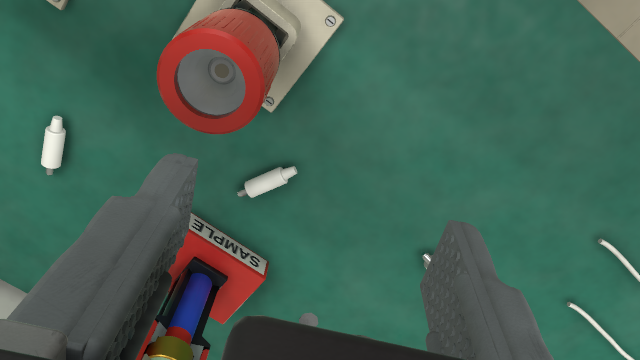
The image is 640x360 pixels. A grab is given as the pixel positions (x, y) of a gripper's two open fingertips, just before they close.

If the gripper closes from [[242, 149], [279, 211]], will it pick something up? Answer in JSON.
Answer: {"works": true}

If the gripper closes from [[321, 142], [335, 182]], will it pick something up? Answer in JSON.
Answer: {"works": false, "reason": "misses"}

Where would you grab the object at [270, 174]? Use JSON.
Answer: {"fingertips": [[254, 159], [279, 197]]}

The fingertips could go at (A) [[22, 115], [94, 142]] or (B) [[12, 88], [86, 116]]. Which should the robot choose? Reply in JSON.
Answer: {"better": "A", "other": "slips"}

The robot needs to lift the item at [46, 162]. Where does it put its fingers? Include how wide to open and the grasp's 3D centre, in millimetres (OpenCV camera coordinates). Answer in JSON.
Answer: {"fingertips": [[32, 135], [81, 152]], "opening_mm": 34, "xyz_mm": [-183, -25, 340]}

